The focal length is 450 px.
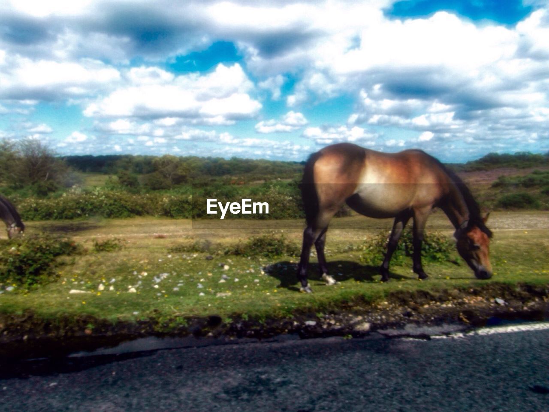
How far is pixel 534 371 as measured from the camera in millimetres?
3729

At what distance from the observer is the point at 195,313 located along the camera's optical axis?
4934 mm

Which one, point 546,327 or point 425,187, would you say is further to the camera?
point 425,187

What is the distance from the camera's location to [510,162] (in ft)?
49.2

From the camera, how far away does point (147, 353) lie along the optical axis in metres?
4.05

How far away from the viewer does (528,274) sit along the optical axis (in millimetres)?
7156

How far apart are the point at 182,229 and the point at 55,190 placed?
42.8ft

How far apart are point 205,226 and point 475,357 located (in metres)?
11.9

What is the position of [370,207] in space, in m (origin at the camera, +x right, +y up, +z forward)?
(1.47, -0.02, 6.80)

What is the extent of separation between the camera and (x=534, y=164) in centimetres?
1719

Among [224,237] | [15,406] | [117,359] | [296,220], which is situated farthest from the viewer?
[296,220]

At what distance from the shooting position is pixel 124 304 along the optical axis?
532cm

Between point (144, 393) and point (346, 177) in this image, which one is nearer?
point (144, 393)

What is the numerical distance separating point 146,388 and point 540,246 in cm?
900

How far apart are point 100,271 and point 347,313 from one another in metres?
4.32

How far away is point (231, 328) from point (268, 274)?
9.13 feet

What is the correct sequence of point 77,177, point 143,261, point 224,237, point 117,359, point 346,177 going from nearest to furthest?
point 117,359 → point 346,177 → point 143,261 → point 224,237 → point 77,177

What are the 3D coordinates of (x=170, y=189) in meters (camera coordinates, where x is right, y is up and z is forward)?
(-5.79, 0.90, 24.88)

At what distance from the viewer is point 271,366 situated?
3.76m

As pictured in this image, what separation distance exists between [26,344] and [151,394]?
190 centimetres

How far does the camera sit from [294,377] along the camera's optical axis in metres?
3.54

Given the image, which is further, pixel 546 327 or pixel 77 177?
pixel 77 177

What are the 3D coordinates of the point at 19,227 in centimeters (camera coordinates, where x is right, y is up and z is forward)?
(-618, -52, 1085)
